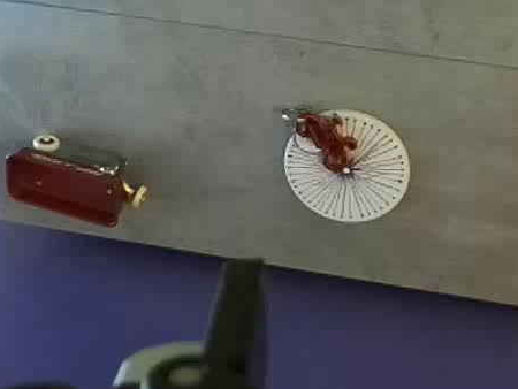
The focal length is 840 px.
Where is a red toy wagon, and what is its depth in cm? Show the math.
Position in the image: (63, 187)
Edges: (5, 160), (141, 200)
Apparent size = sqrt((141 - 5)^2 + (200 - 160)^2) = 142 px
Actual size: about 10.9 cm
Depth = focal length * actual size / apparent size = 840 * 10.9 / 142 = 64.5 cm
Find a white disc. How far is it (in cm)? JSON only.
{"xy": [351, 199], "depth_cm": 70.2}
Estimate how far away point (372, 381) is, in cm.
68.8
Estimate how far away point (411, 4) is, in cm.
61.1
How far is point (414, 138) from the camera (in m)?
0.674
